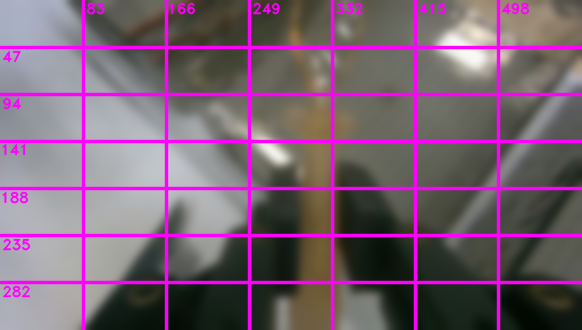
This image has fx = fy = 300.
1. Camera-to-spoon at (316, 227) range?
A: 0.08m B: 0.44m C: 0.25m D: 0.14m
A
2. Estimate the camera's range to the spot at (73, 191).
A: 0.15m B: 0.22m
B
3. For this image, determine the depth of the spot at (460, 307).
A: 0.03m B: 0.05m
B
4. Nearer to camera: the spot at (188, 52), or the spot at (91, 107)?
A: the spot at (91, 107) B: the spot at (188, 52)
B
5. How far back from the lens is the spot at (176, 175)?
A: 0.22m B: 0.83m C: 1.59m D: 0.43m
A
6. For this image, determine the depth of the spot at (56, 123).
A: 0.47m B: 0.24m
B
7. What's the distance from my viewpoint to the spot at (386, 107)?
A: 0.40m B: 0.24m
B
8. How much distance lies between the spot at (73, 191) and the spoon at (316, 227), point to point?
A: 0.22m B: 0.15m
A
